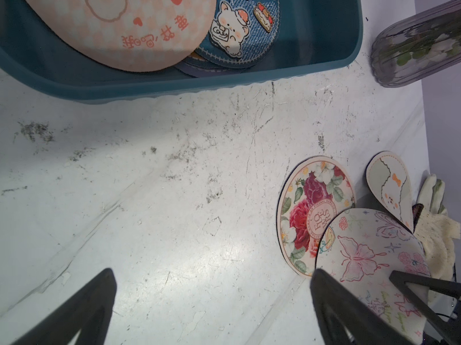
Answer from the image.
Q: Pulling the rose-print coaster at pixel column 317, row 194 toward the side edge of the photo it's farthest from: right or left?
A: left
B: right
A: A
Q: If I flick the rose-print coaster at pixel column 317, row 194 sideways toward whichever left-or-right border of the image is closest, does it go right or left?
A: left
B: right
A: B
